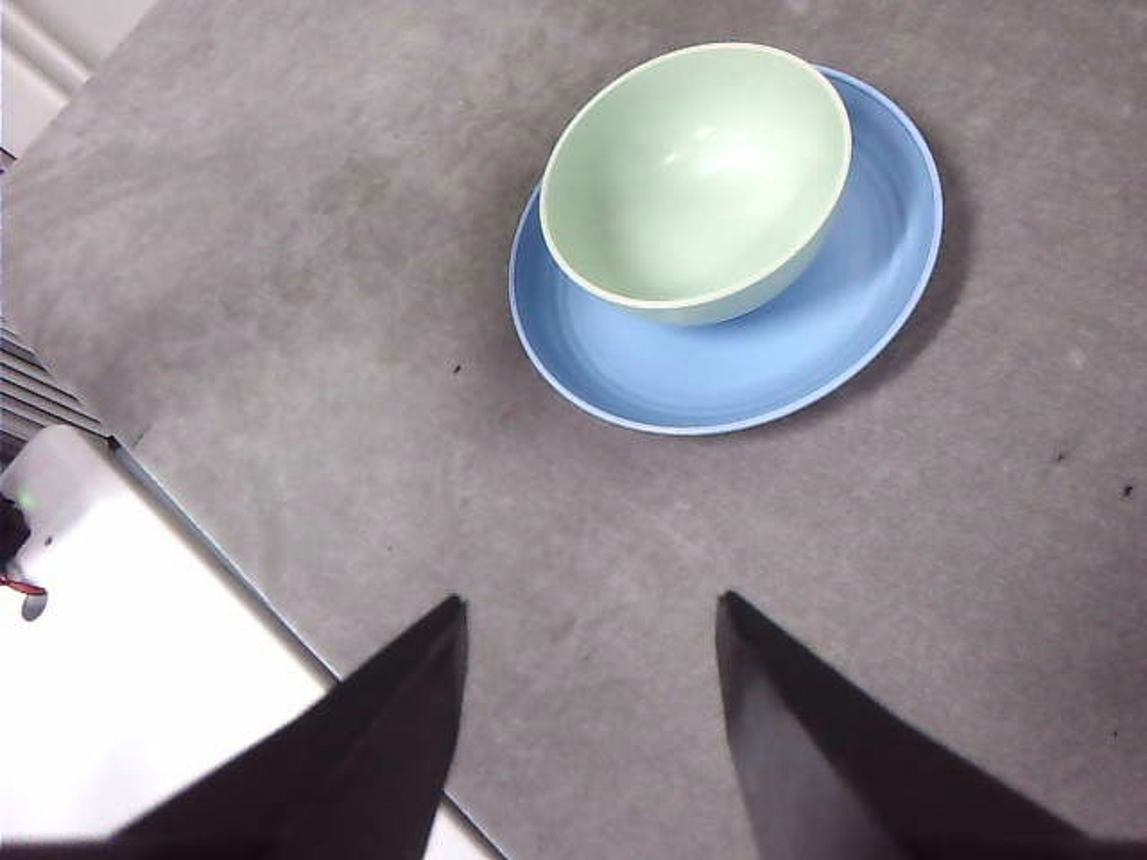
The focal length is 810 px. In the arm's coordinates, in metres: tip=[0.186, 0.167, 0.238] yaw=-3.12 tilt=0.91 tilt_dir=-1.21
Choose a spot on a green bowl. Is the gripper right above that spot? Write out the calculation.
Green bowl: pixel (694, 180)
Going straight down, the gripper lands at: (808, 754)
Gap right in the image: about -0.022 m
Gap up in the image: about 0.267 m
Image right, in the arm's axes = (cos(yaw), sin(yaw)) = (cos(-3.12), sin(-3.12)) = (-1.000, -0.022)
Image up, in the arm's axes = (-sin(yaw), cos(yaw)) = (0.022, -1.000)
Move = gap right * image right + gap up * image up = -0.022 * (-1.000, -0.022) + 0.267 * (0.022, -1.000) = (0.028, -0.267) m
Target = tip + move = (0.186, 0.167) + (0.028, -0.267) = (0.214, -0.100) m
Length of the move = sqrt(0.028^2 + (-0.267)^2) = 0.268 m
Lined up (within 0.02 m)? 0.268 >= 0.02, so no
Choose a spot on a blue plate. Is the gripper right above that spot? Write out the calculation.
Blue plate: pixel (642, 375)
Going straight down, the gripper lands at: (808, 754)
Gap right in the image: about -0.056 m
Gap up in the image: about 0.168 m
Image right, in the arm's axes = (cos(yaw), sin(yaw)) = (cos(-3.12), sin(-3.12)) = (-1.000, -0.022)
Image up, in the arm's axes = (-sin(yaw), cos(yaw)) = (0.022, -1.000)
Move = gap right * image right + gap up * image up = -0.056 * (-1.000, -0.022) + 0.168 * (0.022, -1.000) = (0.060, -0.167) m
Target = tip + move = (0.186, 0.167) + (0.060, -0.167) = (0.246, 0.000) m
Length of the move = sqrt(0.060^2 + (-0.167)^2) = 0.177 m
Lined up (within 0.02 m)? 0.177 >= 0.02, so no
